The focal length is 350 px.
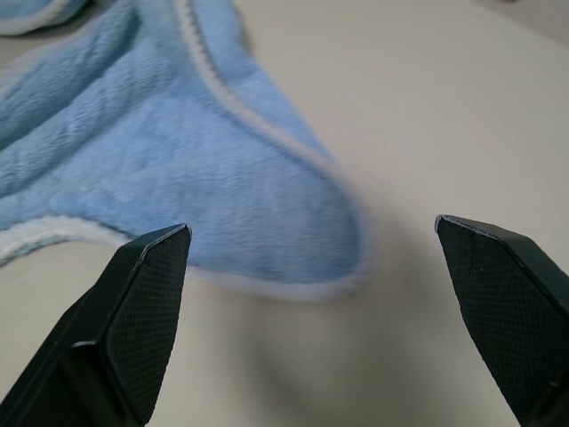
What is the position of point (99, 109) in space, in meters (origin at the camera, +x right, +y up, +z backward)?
(-0.100, 0.057, -0.193)

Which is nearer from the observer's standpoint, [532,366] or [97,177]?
[532,366]

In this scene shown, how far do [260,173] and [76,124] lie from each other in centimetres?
10.1

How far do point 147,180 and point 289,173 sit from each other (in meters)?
0.071

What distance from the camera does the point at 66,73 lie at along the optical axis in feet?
0.660

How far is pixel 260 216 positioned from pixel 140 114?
94mm

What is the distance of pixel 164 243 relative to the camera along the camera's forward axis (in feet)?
0.273

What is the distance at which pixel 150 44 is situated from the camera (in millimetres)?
232

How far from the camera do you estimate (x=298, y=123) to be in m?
0.210

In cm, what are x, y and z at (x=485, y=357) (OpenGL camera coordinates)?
(4.6, -3.2, -7.8)

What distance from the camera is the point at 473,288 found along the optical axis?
8.4 cm

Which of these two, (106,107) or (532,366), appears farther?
(106,107)

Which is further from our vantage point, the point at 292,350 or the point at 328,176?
the point at 328,176

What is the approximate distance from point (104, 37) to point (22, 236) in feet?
0.476

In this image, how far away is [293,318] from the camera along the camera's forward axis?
14.4 centimetres

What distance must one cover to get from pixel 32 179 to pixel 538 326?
0.664 feet

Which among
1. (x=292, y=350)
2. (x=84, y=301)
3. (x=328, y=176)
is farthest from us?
(x=328, y=176)

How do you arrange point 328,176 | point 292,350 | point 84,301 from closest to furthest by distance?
1. point 84,301
2. point 292,350
3. point 328,176

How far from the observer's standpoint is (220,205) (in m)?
0.169

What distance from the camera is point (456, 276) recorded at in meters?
0.093

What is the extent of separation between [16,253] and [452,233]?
0.169m

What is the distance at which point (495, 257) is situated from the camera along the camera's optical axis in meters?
0.076

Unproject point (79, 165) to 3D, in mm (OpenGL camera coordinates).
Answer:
(-99, 23, -172)
